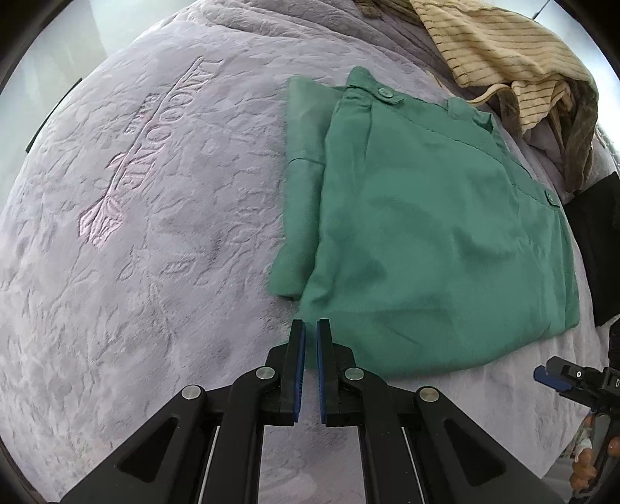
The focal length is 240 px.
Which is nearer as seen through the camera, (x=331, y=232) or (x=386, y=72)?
(x=331, y=232)

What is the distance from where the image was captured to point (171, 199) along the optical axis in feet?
0.56

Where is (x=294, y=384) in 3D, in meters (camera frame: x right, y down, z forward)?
(-0.005, 0.042, 0.075)

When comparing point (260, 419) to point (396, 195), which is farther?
point (396, 195)

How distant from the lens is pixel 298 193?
0.16 meters

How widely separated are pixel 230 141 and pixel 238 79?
115mm

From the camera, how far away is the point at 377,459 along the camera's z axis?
0.138 ft

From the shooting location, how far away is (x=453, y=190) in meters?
0.19

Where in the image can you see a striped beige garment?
(503, 50)

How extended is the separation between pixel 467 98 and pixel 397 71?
0.19 m

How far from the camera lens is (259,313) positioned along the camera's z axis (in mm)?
163

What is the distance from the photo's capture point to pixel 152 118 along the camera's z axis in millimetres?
185

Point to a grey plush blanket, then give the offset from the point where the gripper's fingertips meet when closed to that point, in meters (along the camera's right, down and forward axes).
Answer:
(135, 310), offset (-0.129, 0.000, 0.012)

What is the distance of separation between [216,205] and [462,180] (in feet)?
0.77

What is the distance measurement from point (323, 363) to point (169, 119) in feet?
0.87

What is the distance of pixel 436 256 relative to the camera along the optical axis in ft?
0.56

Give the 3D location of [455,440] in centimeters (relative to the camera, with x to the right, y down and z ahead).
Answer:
(4.4, 5.3, 4.7)

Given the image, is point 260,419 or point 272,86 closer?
point 260,419

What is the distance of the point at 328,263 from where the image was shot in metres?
0.15
